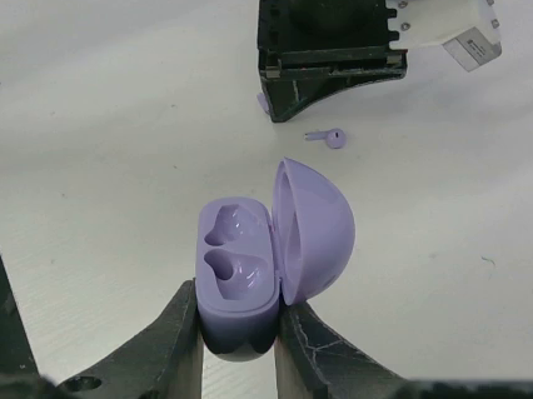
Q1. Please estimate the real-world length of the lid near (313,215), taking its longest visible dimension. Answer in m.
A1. 0.032 m.

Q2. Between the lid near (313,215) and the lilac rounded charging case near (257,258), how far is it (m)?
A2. 0.020 m.

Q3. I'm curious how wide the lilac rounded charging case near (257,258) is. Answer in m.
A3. 0.045 m.

